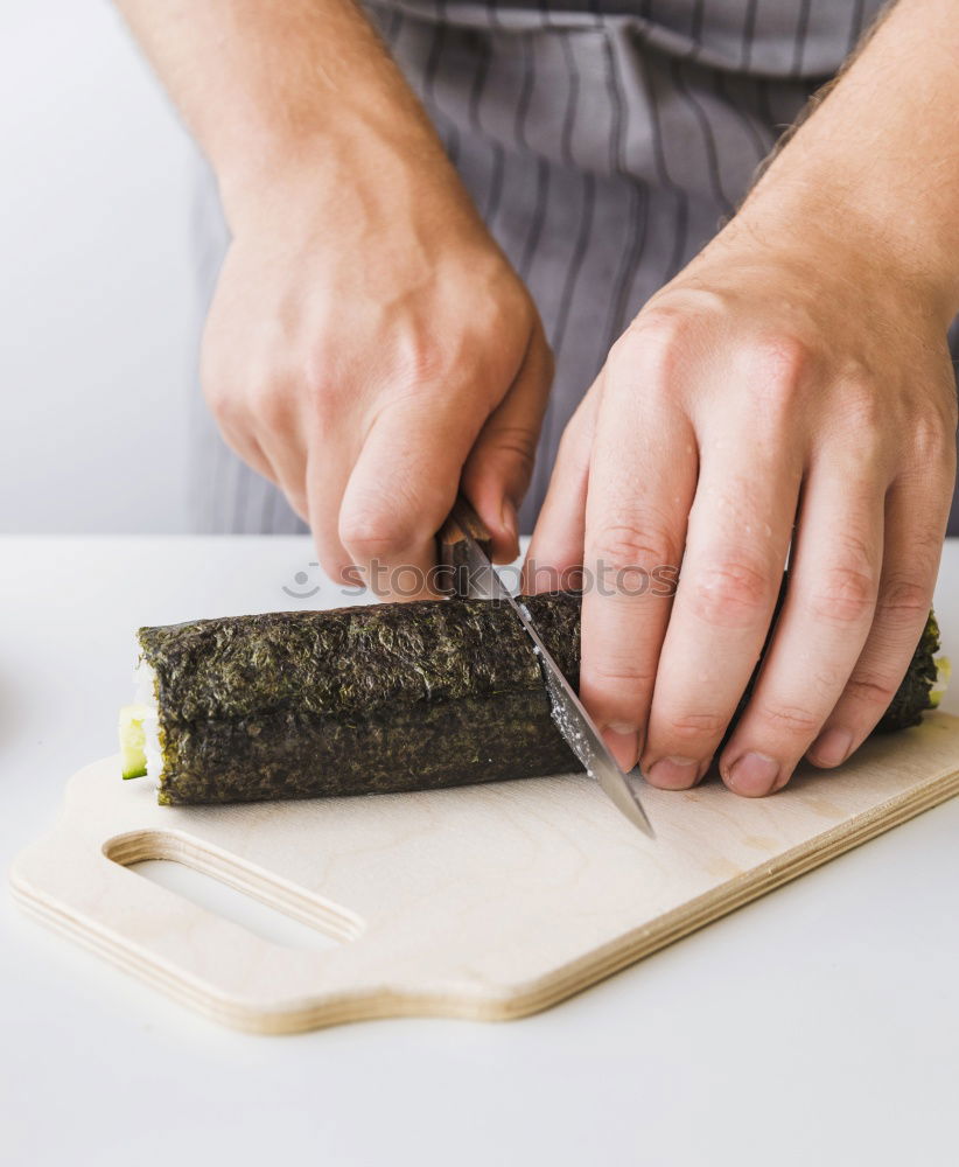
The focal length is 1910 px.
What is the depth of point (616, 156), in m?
0.63
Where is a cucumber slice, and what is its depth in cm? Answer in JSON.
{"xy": [133, 741], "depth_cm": 44.8}
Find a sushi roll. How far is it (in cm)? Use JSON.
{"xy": [371, 703], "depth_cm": 44.7}
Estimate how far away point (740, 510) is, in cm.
42.5
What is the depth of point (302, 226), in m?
0.55
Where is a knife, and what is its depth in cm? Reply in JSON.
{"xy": [561, 693], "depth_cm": 45.2}
